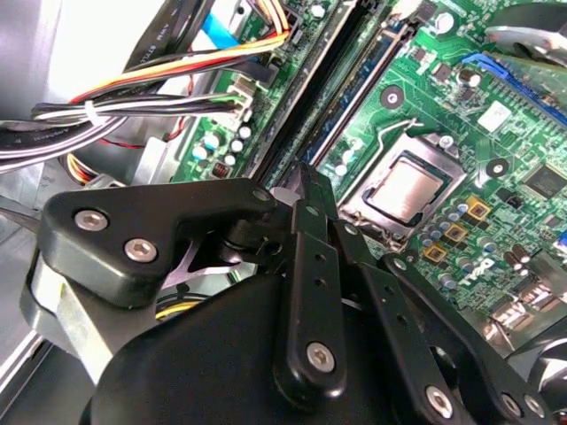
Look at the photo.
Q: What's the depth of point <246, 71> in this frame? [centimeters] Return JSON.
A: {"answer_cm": 13.8}
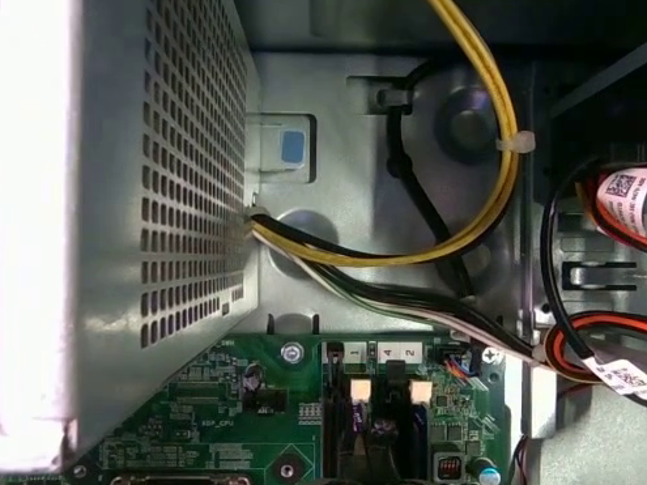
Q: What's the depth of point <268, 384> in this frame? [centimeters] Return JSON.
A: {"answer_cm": 18.8}
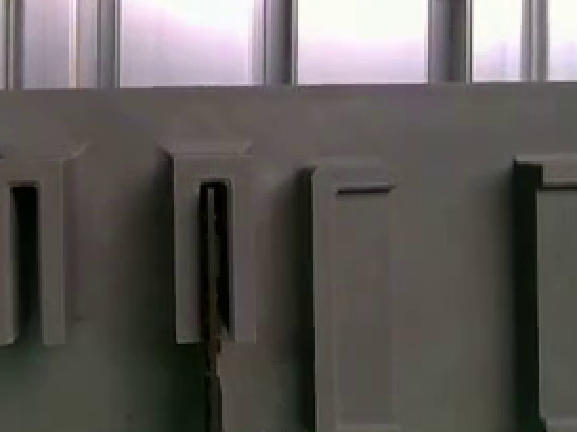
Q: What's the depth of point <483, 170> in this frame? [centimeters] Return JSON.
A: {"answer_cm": 18.9}
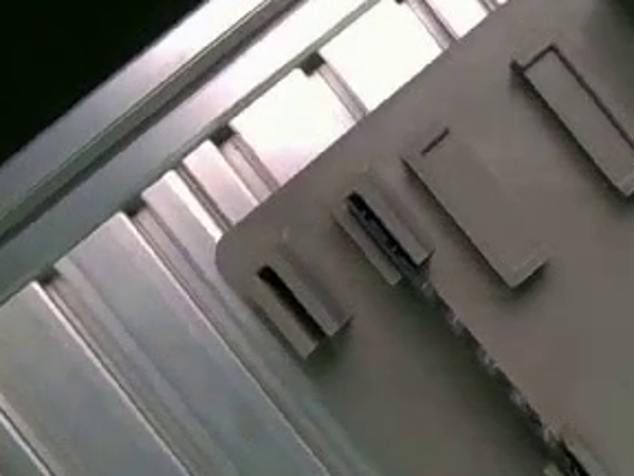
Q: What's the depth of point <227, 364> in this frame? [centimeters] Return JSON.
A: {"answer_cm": 30.9}
